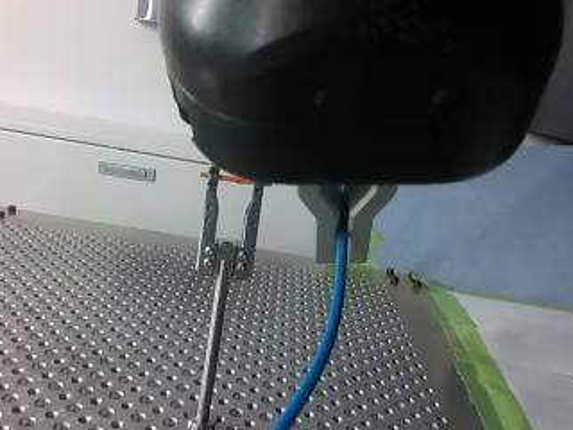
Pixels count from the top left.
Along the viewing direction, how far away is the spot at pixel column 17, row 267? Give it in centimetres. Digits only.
53.7

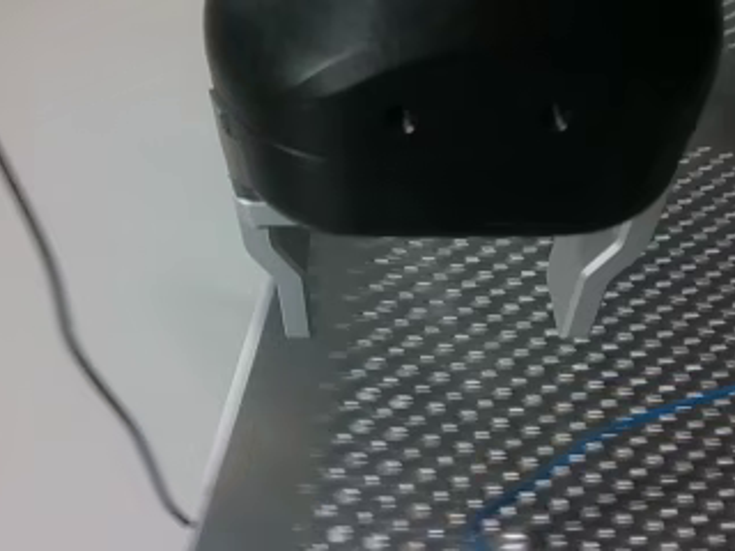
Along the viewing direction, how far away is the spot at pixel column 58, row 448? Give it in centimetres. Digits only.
36.4

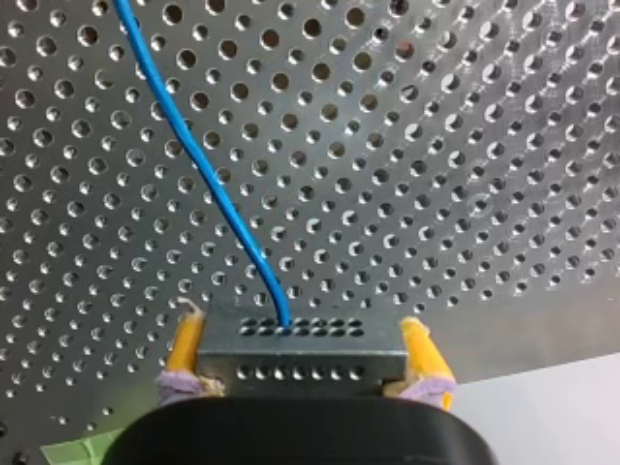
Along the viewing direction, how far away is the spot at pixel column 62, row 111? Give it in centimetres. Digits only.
28.1

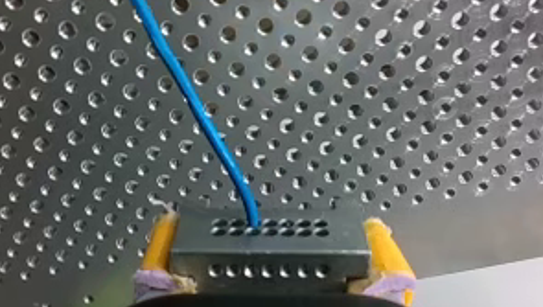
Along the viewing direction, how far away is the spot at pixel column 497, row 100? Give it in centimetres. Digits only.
31.6

